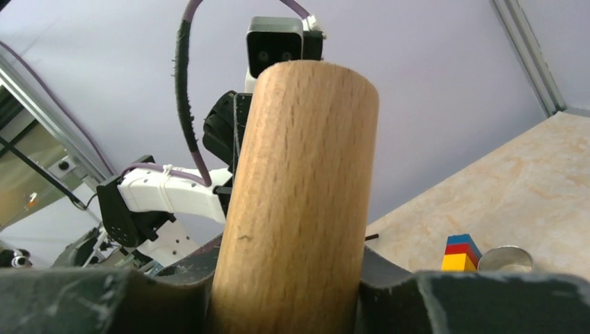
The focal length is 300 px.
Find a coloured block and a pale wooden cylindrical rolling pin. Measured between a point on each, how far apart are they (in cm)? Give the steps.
Coloured block: pixel (458, 262), depth: about 41.9 cm
Pale wooden cylindrical rolling pin: pixel (287, 278), depth: about 6.4 cm
Difference in the image plane: about 25.5 cm
Depth difference = 41.9 - 6.4 = 35.5 cm
Distance = sqrt(difference in the image plane^2 + depth difference^2) = sqrt(25.5^2 + 35.5^2) = 43.7 cm
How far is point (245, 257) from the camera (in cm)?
6.6
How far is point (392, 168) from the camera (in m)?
0.77
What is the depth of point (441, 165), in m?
0.76
